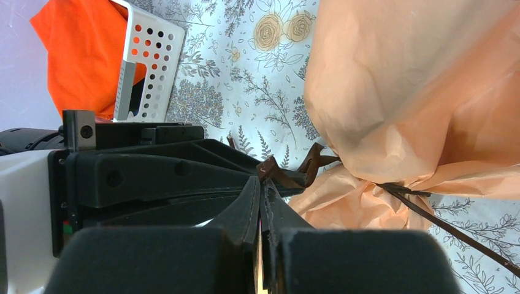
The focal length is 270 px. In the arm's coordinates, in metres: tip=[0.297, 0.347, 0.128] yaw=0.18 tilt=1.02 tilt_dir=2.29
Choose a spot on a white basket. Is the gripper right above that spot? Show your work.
White basket: pixel (154, 40)
Where the gripper would land: (287, 177)
Offset right in the picture ≈ -0.238 m
Offset up in the picture ≈ 0.153 m
Picture right, in the arm's axes = (cos(yaw), sin(yaw)) = (cos(0.18), sin(0.18)) = (0.984, 0.179)
Picture up, in the arm's axes = (-sin(yaw), cos(yaw)) = (-0.179, 0.984)
Move = offset right · picture right + offset up · picture up = -0.238 · (0.984, 0.179) + 0.153 · (-0.179, 0.984) = (-0.262, 0.108) m
Goal = tip + move = (0.297, 0.347) + (-0.262, 0.108) = (0.035, 0.455) m
Length of the move = √((-0.262)² + 0.108²) = 0.283 m
Lined up (within 0.02 m)? 0.283 ≥ 0.02, so no
